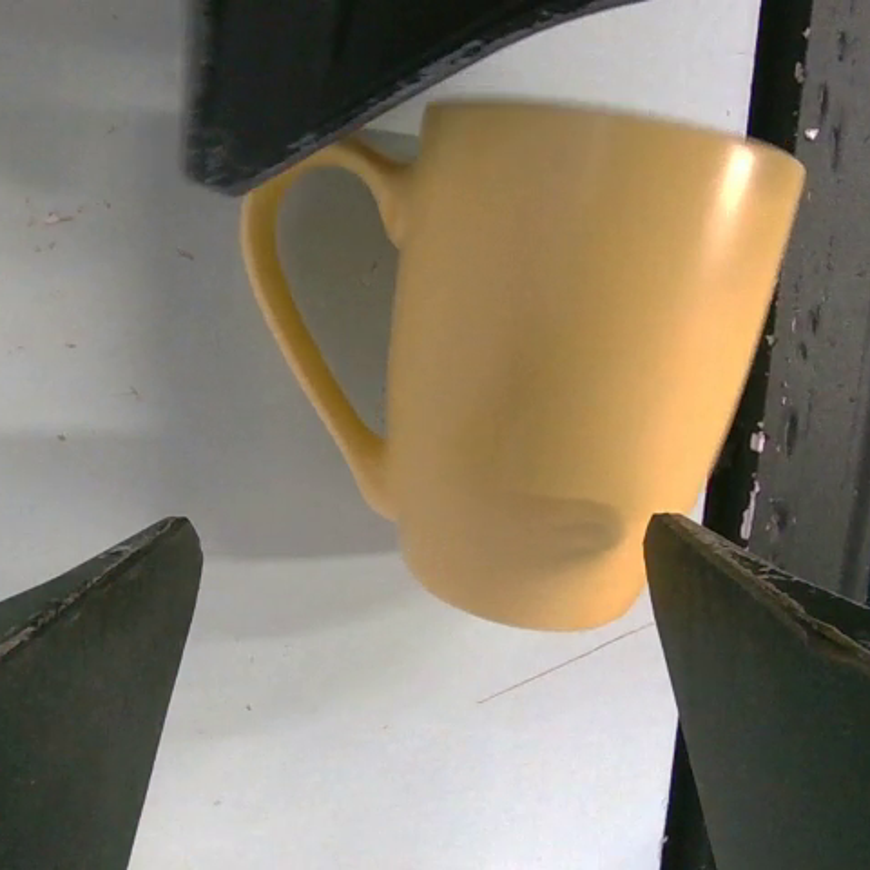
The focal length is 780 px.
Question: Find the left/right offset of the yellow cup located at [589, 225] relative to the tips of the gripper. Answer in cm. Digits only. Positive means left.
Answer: -2.9

